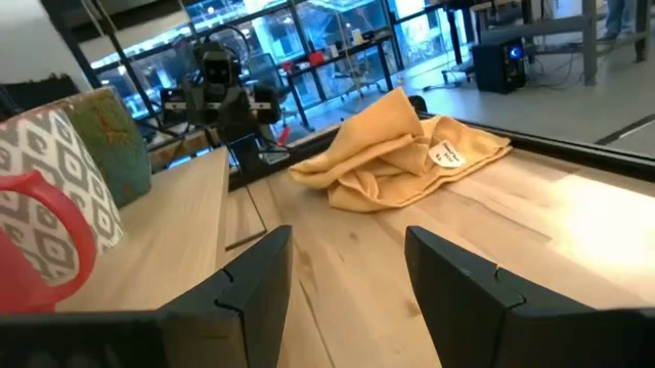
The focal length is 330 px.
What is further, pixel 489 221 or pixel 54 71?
pixel 54 71

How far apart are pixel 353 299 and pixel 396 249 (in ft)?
0.260

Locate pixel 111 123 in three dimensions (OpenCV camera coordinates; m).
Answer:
(-0.215, -0.059, 0.329)

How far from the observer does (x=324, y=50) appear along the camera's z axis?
4.484 m

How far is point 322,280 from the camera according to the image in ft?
1.209

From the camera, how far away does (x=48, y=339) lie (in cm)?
3.4

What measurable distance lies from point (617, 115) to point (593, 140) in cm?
38.2

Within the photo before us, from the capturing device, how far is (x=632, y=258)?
0.264 m

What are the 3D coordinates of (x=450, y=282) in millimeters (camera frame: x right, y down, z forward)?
(29, 24, 78)

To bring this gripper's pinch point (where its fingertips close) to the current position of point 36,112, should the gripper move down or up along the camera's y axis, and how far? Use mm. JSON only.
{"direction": "up", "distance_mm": 64}

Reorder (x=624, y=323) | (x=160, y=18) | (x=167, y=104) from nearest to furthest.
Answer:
(x=624, y=323) → (x=167, y=104) → (x=160, y=18)

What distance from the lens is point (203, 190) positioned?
307 millimetres

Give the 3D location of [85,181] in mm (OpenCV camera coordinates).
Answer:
(-173, -1, 238)

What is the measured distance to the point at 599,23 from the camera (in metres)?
2.922

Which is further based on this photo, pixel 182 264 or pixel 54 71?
pixel 54 71

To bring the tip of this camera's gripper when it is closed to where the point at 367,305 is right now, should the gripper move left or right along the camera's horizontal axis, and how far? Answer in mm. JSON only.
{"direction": "right", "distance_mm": 29}

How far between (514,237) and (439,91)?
4067mm

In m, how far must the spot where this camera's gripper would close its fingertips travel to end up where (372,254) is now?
0.283

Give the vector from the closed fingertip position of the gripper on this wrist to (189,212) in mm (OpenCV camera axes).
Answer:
(-120, 5, 158)

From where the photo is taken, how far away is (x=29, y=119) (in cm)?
20.8

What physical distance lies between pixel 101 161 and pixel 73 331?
0.351m

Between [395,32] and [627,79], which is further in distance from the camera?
[395,32]

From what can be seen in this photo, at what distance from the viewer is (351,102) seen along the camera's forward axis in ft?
15.730

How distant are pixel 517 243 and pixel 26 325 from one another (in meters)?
0.362

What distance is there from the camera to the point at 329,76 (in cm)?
465.3

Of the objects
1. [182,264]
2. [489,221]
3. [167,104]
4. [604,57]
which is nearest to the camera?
[182,264]

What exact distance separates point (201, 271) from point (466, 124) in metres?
0.537
